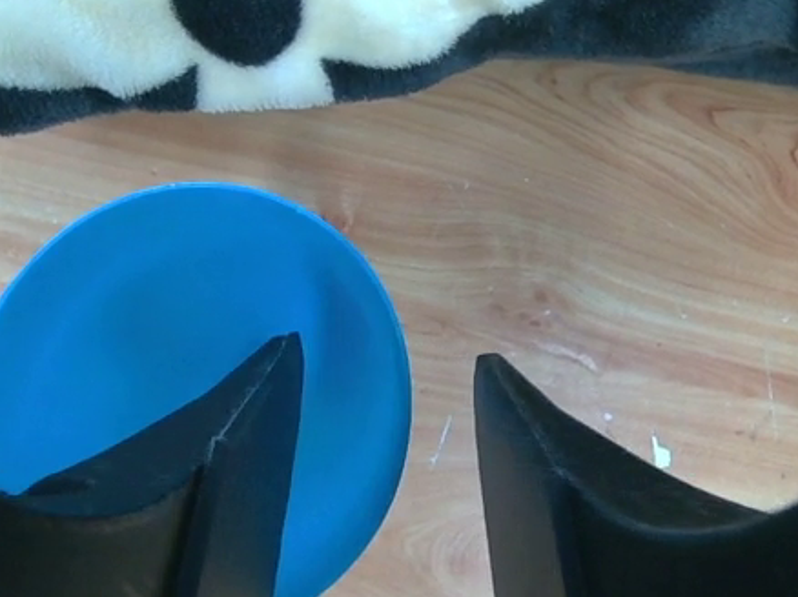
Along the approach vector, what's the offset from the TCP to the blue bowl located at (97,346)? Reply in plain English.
8 millimetres in the pointing direction.
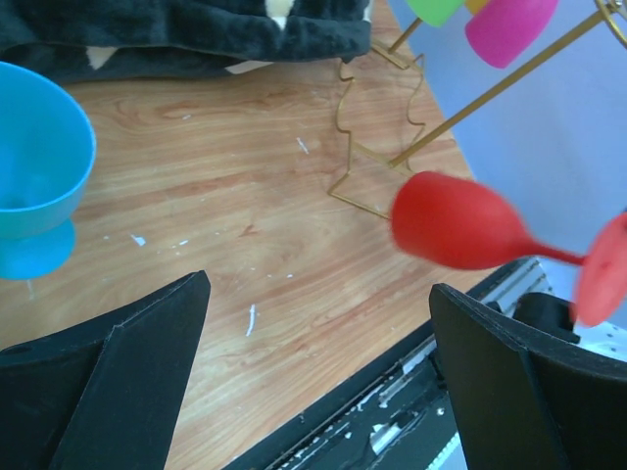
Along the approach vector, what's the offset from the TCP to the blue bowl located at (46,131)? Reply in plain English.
116 millimetres in the pointing direction.
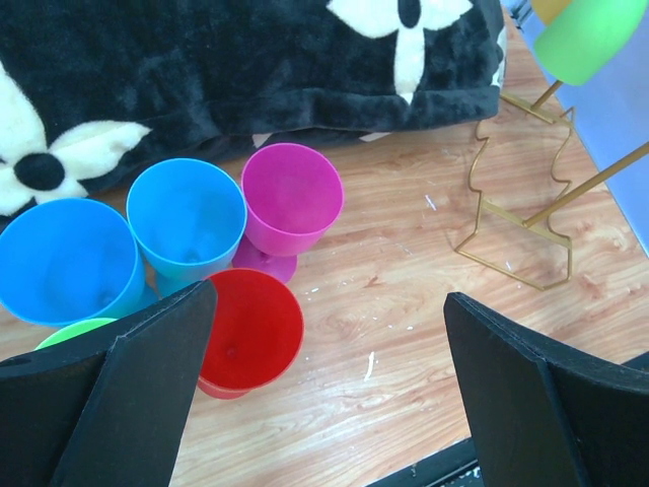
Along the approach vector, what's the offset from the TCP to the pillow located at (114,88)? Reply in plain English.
202 millimetres in the pointing direction.
